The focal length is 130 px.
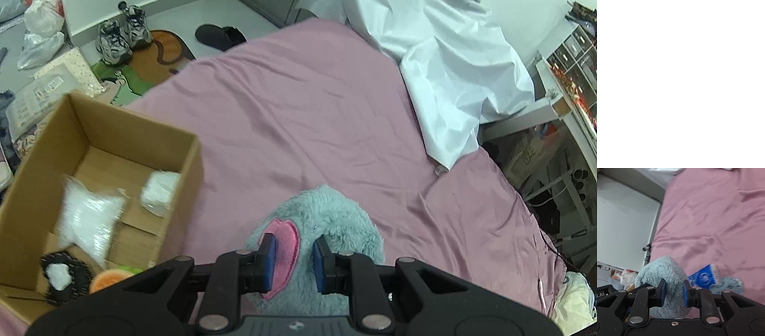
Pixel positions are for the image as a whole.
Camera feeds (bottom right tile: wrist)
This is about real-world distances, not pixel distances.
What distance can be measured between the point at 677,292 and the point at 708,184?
1.048ft

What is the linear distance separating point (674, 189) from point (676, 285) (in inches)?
17.98

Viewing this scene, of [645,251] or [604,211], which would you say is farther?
[645,251]

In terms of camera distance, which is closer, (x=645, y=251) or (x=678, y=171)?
(x=678, y=171)

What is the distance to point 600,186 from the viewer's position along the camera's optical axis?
1091 millimetres

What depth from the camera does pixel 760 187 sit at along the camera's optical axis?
20.0cm

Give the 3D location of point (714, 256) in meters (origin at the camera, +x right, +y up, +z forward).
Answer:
(0.067, -0.009, 0.256)

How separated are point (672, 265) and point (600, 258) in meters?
1.251

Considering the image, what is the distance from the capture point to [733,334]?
0.045 metres

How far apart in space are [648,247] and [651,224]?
0.351m

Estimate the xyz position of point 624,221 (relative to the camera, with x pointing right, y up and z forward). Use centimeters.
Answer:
(-61.0, 33.3, 129.0)

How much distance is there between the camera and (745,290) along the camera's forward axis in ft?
0.606

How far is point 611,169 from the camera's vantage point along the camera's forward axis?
3.365ft

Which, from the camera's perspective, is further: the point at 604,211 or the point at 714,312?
the point at 604,211

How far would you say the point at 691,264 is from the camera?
0.302 m

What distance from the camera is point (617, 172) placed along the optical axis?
1.089 metres

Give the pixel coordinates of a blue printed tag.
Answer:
(703,276)

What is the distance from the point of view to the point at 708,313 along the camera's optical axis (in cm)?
6.5
